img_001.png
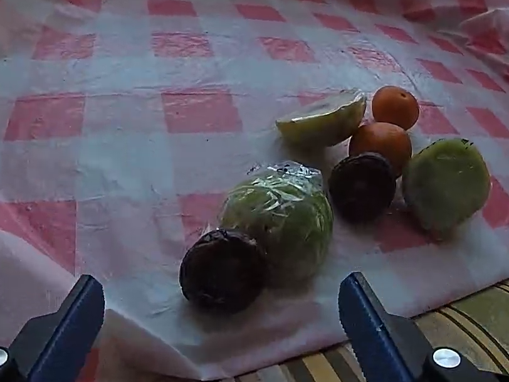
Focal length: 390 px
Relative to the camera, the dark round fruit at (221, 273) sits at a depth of 16.4 centimetres.
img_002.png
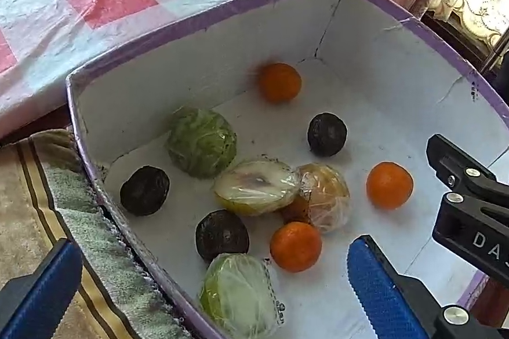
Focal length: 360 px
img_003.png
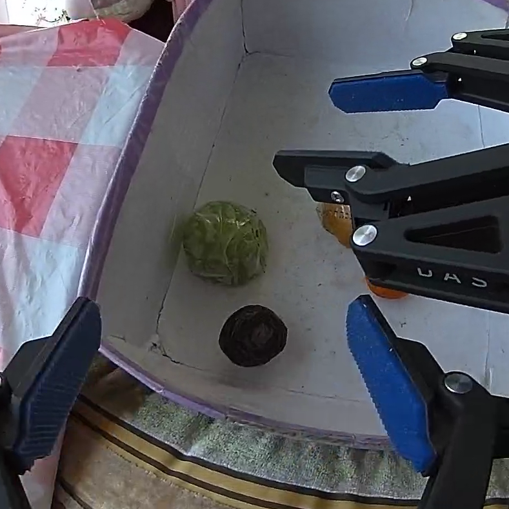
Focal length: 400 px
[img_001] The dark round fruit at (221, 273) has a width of 3.7 centimetres.
